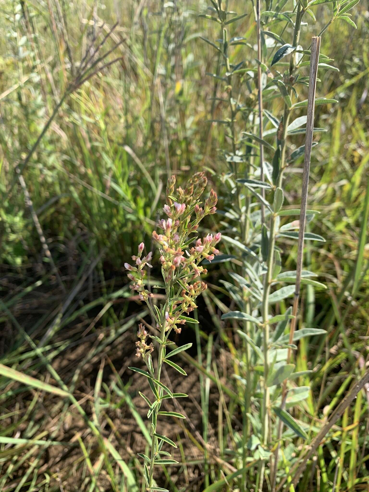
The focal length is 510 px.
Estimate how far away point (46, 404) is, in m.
0.576
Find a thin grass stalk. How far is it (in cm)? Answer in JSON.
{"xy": [303, 224], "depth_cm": 36.4}
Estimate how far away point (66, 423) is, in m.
0.555
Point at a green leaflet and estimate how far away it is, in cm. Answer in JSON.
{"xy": [304, 334], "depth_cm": 43.3}
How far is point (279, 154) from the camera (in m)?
0.381
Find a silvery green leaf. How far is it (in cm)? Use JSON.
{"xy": [305, 236], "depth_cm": 41.4}
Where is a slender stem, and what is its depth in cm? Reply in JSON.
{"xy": [158, 387], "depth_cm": 34.2}
